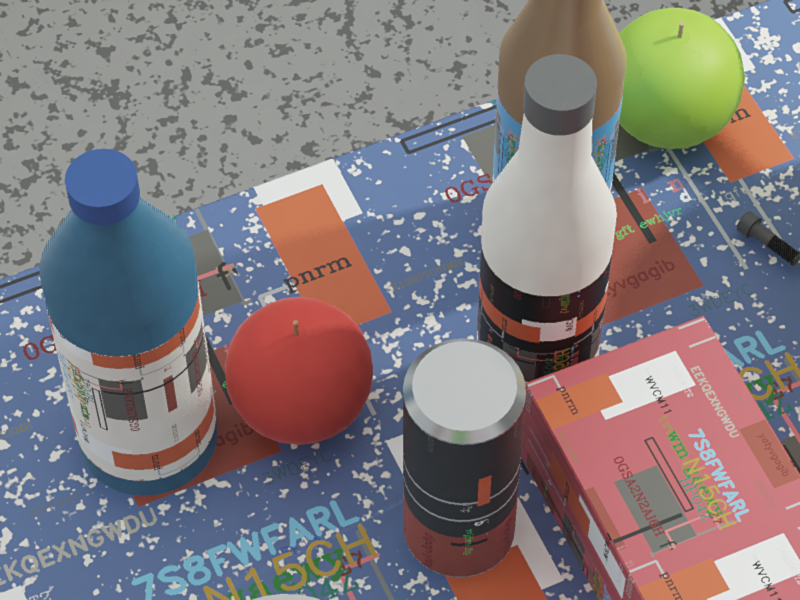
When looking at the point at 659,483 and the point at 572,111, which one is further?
the point at 659,483

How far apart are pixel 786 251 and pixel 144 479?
34.7cm

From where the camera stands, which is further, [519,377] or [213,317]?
[213,317]

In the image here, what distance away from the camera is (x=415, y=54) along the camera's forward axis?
209.1 centimetres

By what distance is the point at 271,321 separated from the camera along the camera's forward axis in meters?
1.10

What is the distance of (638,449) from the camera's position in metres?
1.06

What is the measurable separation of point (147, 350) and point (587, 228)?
0.20m

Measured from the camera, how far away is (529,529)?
111.3cm

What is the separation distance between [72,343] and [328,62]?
1093mm

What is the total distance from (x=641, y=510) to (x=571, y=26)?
22.0cm

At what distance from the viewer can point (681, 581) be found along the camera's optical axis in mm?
1026

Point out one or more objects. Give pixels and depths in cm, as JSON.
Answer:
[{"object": "can", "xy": [461, 455], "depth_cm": 99.8}]

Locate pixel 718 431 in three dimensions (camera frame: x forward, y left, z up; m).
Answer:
(1.068, -0.146, -0.060)

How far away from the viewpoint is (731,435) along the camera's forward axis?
3.499 ft

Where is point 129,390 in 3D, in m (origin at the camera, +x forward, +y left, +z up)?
(1.042, 0.121, -0.040)

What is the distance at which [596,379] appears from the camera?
1.08 meters

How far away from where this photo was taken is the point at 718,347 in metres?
1.09
